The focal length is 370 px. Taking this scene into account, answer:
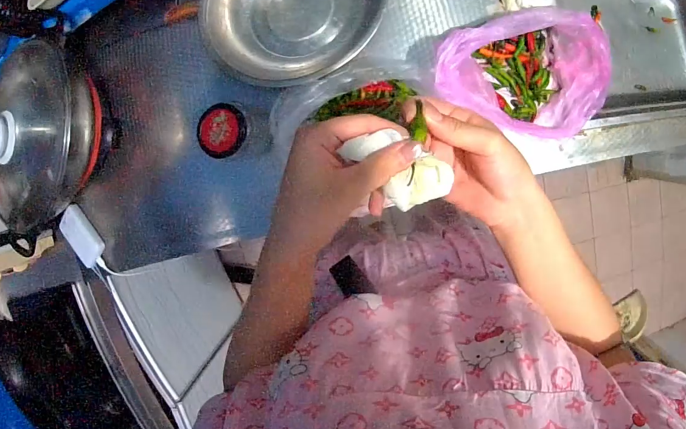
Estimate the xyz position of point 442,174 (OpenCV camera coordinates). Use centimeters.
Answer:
(6.6, -2.7, 23.9)

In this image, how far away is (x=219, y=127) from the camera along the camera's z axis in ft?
1.51

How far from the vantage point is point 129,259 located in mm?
662

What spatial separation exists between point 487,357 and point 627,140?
52.8 centimetres

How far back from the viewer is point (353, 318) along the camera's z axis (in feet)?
1.00

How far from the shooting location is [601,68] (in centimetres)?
44.5

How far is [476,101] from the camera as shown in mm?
460

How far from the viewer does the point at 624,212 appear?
127.6 centimetres

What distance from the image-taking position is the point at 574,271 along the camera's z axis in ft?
0.92

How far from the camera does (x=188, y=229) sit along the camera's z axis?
0.64 meters

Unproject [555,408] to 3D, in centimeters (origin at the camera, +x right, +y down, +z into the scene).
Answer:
(13.7, 13.0, 19.2)

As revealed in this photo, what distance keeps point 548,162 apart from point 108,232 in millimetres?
832

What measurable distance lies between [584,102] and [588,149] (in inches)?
3.53

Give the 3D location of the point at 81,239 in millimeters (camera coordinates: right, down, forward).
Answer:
(-556, 45, 641)

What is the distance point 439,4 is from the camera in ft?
1.64

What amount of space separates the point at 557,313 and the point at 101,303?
2.821ft

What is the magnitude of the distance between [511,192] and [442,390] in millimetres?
155
